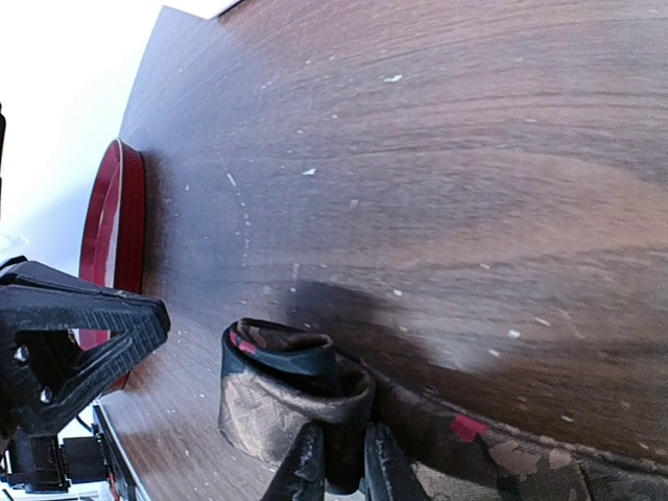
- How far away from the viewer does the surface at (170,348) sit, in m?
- about 0.211 m
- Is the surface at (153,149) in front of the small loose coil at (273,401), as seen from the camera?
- no
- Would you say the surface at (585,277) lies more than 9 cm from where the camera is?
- no
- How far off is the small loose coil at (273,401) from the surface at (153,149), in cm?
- about 28.9 cm
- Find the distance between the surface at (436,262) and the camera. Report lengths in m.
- about 0.094 m
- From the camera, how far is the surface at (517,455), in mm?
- about 67 mm
